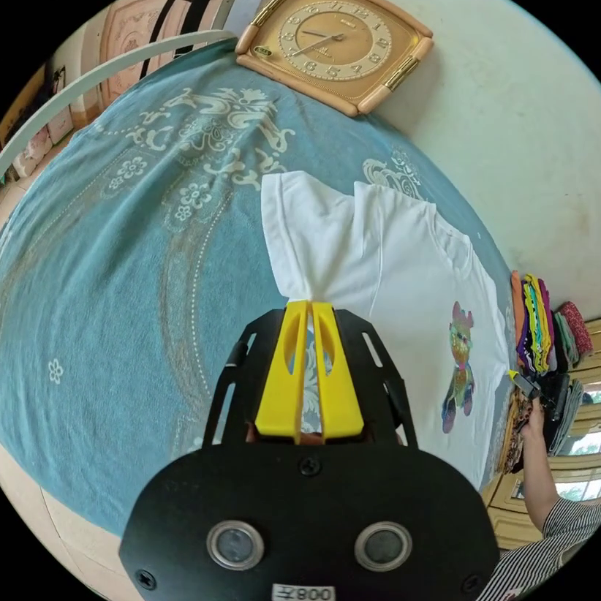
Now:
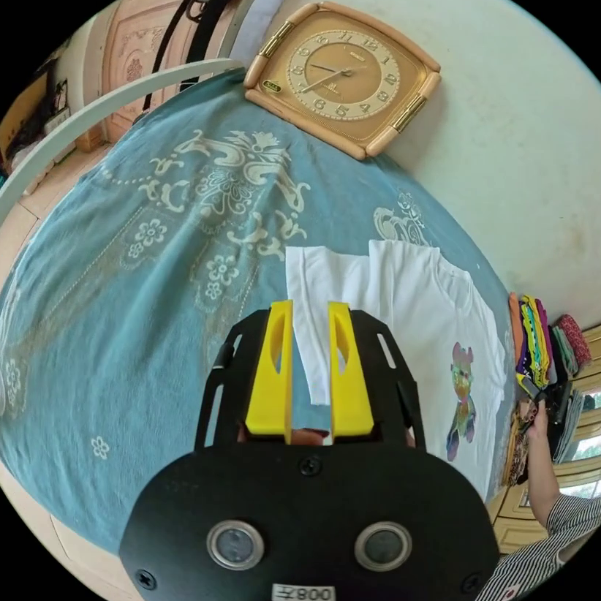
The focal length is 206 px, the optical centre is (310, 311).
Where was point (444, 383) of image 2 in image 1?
[441, 343]
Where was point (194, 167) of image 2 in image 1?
[179, 116]
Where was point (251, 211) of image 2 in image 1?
[230, 148]
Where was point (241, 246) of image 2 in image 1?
[216, 176]
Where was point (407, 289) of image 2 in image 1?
[397, 234]
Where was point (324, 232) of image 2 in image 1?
[306, 170]
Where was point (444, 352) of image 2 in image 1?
[441, 308]
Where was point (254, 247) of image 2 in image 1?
[229, 176]
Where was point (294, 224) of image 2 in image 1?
[274, 161]
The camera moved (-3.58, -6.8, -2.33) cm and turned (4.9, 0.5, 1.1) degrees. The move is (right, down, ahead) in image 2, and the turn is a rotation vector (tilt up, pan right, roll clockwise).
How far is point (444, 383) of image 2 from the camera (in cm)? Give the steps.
Same point in image 1: (441, 343)
Lens distortion: too large to triangulate
Estimated depth ≈ 36.2 cm
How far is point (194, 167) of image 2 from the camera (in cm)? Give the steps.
Same point in image 1: (179, 116)
Lens distortion: too large to triangulate
Estimated depth ≈ 24.4 cm
